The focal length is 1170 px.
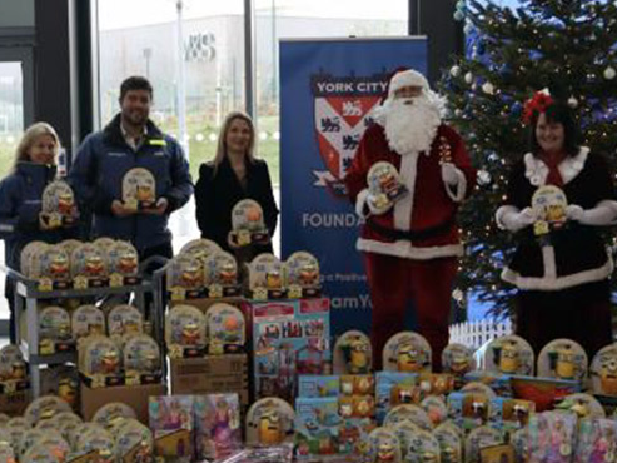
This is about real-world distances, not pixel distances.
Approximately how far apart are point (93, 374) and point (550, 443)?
1.90m

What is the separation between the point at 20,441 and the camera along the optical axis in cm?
452

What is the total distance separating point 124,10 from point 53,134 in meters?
3.12

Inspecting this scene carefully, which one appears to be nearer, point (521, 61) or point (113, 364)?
point (113, 364)

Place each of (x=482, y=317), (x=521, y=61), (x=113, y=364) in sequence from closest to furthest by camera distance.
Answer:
(x=113, y=364)
(x=521, y=61)
(x=482, y=317)

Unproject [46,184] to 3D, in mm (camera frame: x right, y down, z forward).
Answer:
(-1260, -226, 5650)

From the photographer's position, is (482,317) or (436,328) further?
(482,317)

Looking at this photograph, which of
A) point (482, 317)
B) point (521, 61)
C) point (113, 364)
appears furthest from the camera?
point (482, 317)

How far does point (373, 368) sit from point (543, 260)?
94cm

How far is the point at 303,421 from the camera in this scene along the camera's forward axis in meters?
4.85

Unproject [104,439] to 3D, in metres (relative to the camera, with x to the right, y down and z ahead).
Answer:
(-0.79, 0.81, 4.54)

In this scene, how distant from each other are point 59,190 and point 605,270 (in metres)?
2.46

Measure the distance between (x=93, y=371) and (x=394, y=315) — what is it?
1412 mm

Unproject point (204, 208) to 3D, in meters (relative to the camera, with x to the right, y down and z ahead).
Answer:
(-0.52, -0.12, 5.83)

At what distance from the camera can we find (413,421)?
183 inches

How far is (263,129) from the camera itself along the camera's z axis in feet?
28.0

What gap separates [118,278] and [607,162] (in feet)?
7.55

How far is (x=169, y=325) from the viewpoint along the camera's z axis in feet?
16.6

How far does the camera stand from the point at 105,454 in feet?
14.8

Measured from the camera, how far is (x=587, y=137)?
596 centimetres

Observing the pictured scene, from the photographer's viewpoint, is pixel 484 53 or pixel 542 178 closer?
pixel 542 178

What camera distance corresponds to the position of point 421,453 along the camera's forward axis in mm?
4484

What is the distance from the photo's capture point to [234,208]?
560 cm
